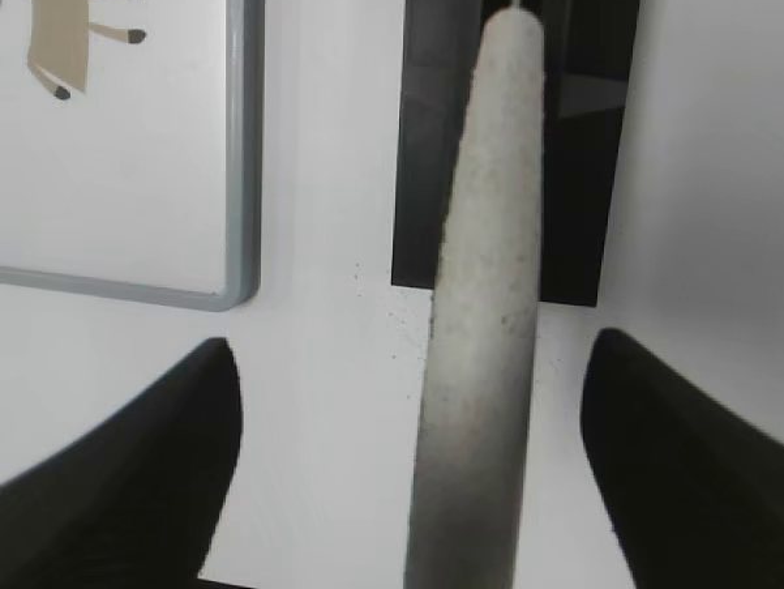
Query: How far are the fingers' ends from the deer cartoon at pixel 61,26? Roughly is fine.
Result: 21 cm
